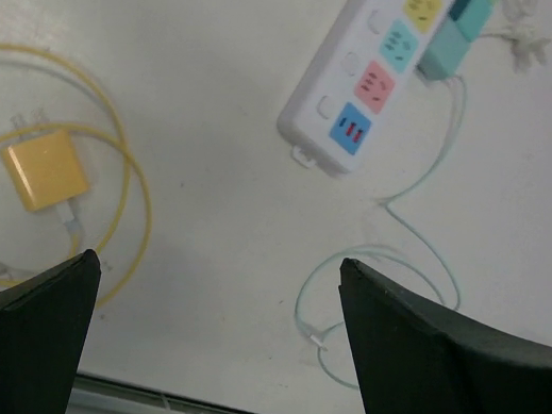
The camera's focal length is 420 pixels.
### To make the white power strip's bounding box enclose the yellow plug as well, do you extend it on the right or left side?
left

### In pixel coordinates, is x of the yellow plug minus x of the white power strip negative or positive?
negative

